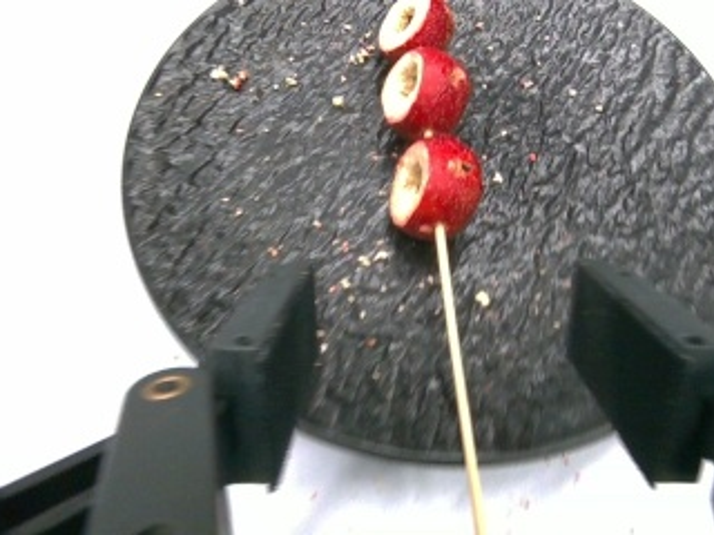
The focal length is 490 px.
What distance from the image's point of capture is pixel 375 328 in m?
0.143

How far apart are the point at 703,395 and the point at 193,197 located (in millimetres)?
144

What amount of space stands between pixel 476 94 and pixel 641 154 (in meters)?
0.065

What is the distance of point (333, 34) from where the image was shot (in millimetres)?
194

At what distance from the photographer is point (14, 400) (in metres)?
0.152

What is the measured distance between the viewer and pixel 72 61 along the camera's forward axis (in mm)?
209

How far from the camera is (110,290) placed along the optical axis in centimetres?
16.5

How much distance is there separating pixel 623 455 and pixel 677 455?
79 millimetres

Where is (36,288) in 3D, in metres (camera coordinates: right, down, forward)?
(-0.105, 0.007, 0.166)

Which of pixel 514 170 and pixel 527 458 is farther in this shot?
pixel 514 170

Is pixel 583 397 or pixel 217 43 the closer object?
pixel 583 397

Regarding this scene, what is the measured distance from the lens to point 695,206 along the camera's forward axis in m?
0.152

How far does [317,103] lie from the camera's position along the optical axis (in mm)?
183

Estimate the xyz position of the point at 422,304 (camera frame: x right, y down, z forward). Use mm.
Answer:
(20, 11, 148)

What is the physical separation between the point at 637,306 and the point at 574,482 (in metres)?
0.082

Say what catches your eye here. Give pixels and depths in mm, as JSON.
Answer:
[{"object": "round black textured plate", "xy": [610, 168], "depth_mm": 167}]

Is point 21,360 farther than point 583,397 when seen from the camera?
Yes

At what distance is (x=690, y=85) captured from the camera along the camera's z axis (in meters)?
0.169
